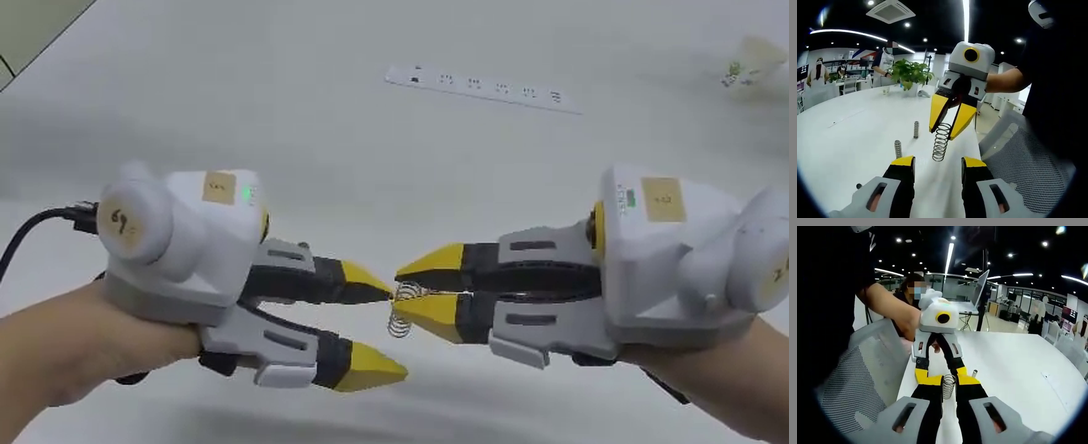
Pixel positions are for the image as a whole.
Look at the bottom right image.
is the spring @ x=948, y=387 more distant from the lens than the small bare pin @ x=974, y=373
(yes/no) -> no
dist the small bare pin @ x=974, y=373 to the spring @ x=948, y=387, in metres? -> ~0.142 metres
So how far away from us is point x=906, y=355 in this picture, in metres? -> ~0.344 metres
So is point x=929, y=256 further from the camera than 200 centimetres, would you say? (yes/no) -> yes
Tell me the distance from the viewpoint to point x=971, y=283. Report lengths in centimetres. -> ~506.0 centimetres
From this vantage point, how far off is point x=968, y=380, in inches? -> ~3.5 inches
